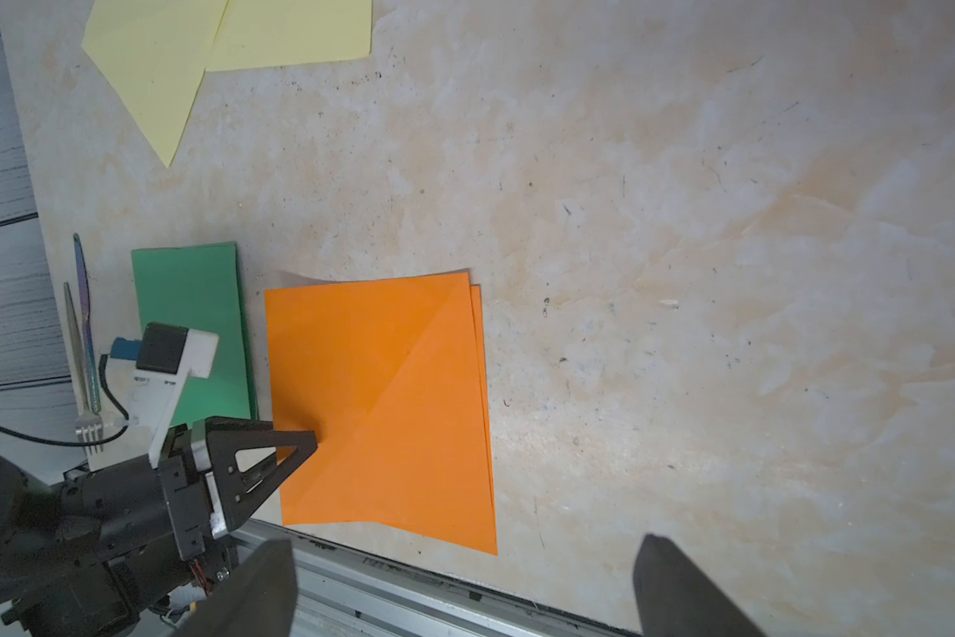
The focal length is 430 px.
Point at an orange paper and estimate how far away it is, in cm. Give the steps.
Pixel: (376, 350)
Opposite edges: (372, 281), (387, 525)
Size in the image = sqrt((387 - 372)**2 + (525 - 281)**2) = 244 px
Physical size ~ 19.3 cm
Depth = focal length * physical size / size in the image = 430 * 19.3 / 244 = 34.0 cm
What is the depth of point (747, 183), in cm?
22.0
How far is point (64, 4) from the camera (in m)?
0.491
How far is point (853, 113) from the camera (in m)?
0.198
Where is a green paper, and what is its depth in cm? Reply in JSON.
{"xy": [187, 281], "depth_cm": 45.3}
